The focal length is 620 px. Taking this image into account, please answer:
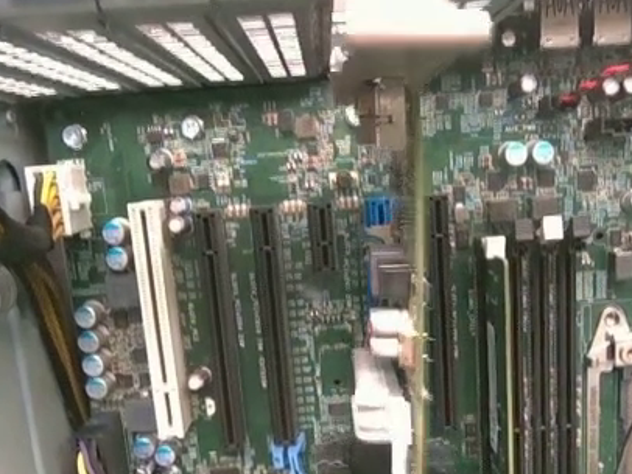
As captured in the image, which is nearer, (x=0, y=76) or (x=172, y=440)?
(x=0, y=76)

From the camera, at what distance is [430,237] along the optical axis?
0.219 metres

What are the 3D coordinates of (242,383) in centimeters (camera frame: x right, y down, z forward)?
(-2.8, 5.6, 23.5)

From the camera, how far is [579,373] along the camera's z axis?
22.9cm

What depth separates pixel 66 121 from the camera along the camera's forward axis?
22.6 centimetres

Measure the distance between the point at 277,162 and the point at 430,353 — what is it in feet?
0.298

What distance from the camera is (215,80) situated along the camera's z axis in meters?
0.207

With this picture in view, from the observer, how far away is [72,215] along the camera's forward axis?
21.0 centimetres

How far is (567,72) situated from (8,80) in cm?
18.0

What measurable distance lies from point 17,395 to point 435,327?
0.145m

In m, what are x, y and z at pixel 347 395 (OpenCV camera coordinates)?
(0.013, 0.062, 0.234)

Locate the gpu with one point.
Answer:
[411, 286]

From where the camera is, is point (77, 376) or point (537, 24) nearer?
point (537, 24)

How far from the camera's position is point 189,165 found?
22.6cm

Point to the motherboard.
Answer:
(262,209)

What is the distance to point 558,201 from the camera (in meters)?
0.221

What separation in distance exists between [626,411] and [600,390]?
1.4cm

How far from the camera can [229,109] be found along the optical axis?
224 millimetres
